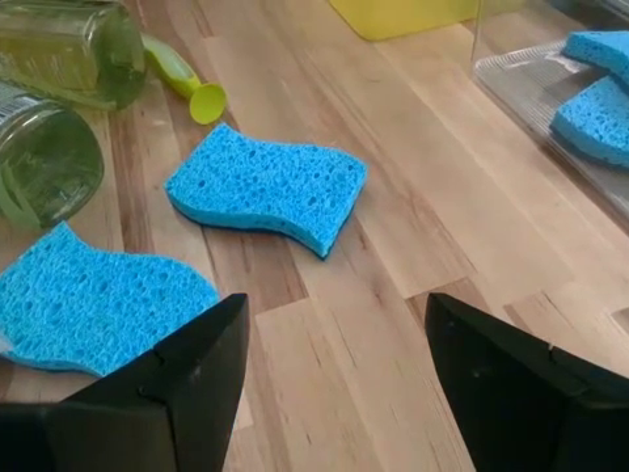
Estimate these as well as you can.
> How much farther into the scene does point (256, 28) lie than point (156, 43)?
5.9 centimeters
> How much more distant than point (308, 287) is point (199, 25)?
16.9 centimeters
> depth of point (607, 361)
19.8 centimeters
